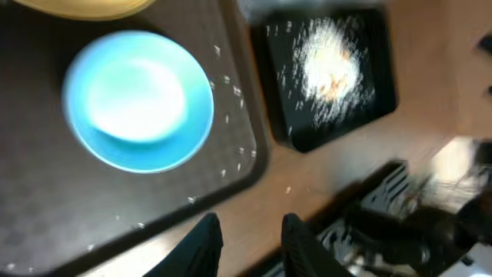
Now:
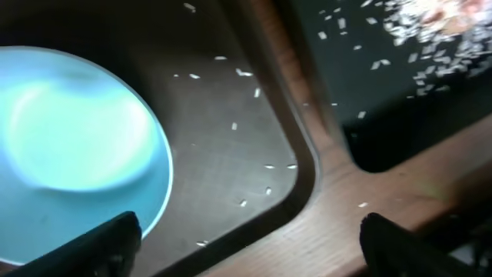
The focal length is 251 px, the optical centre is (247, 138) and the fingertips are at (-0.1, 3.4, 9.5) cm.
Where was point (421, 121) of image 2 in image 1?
[317, 138]
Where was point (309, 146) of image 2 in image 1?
[266, 138]
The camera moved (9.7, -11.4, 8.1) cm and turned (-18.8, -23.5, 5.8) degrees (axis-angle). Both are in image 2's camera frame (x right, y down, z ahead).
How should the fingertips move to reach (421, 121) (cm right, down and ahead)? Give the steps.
In image 1: (317, 138)
Lens distortion: small
With the camera's turn undone = (317, 138) rotated by (18.8, 23.5, -5.8) degrees = (457, 24)
Disparity in y = 24 − 121 = -97 px
Pixels from centre = 24 − 138 = -114 px
Depth = (focal length × move down − pixels from centre × move ahead) / disparity = (251 × (-11.4) − (-114) × 8.1) / (-97) = (-2861.4 − (-923.4)) / (-97) = -1938 / (-97) = 20.0 cm
Right of the camera = (x − centre x) × depth / focal length = (421 − 247) × 20.0 / 251 = 13.9 cm
Down from the camera = (y − centre y) × depth / focal length = (121 − 138) × 20.0 / 251 = -1.4 cm
Offset = (right, down, depth) − fingertips = (13.9, -1.4, 20.0) − (-0.1, 3.4, 9.5) = (14.0, -4.8, 10.5) cm
Would closing now pinch that exact spot? no
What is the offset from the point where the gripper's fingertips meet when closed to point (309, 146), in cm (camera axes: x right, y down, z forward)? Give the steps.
In image 1: (266, 138)
Lens distortion: small
With the camera's turn undone = (266, 138) rotated by (18.8, 23.5, -5.8) degrees = (380, 37)
Disparity in y = 37 − 146 = -109 px
Pixels from centre = 37 − 138 = -101 px
Depth = (focal length × move down − pixels from centre × move ahead) / disparity = (251 × (-11.4) − (-101) × 8.1) / (-109) = (-2861.4 − (-818.1)) / (-109) = -2043.3 / (-109) = 18.7 cm
Right of the camera = (x − centre x) × depth / focal length = (309 − 247) × 18.7 / 251 = 4.6 cm
Down from the camera = (y − centre y) × depth / focal length = (146 − 138) × 18.7 / 251 = 0.6 cm
Offset = (right, down, depth) − fingertips = (4.6, 0.6, 18.7) − (-0.1, 3.4, 9.5) = (4.7, -2.8, 9.2) cm
Would closing now pinch that exact spot? no
